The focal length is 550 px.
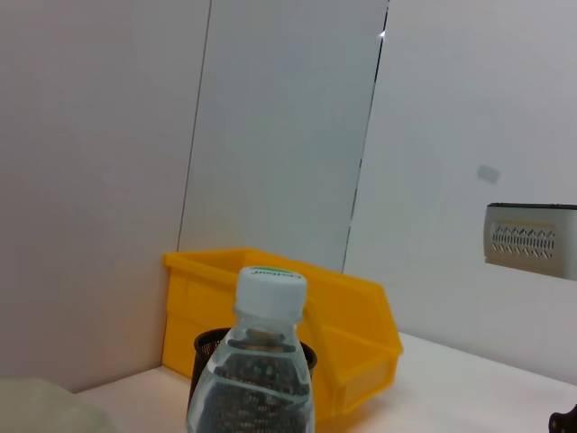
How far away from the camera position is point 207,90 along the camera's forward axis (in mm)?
565

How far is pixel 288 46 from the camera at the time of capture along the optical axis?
67.0cm

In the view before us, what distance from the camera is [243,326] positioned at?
23.9 centimetres

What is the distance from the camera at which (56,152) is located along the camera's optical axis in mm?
432

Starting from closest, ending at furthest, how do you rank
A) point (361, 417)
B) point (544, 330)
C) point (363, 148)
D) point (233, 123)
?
point (361, 417)
point (233, 123)
point (544, 330)
point (363, 148)

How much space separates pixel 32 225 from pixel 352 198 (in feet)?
1.856

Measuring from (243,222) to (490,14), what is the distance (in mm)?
472

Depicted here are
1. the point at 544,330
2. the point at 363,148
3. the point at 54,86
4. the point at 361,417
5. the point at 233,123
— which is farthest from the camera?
the point at 363,148

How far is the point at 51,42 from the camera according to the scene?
41.3 cm

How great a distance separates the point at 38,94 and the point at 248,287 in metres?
0.271

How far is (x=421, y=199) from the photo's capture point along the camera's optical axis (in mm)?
850

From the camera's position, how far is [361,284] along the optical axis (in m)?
0.582

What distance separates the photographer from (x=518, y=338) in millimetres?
785

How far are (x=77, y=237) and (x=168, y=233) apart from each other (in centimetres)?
10.6

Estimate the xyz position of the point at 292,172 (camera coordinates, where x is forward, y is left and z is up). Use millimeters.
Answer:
(730, -13, 62)

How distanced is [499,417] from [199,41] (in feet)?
1.624

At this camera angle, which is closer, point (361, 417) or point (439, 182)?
point (361, 417)

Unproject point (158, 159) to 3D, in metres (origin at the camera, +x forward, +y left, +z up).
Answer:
(0.523, 0.118, 0.057)

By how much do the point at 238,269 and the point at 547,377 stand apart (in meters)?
0.450

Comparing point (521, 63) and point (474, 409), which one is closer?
point (474, 409)

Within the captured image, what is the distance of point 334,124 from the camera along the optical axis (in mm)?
805

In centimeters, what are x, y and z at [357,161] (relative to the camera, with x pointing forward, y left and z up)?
(89.2, -12.2, 9.4)
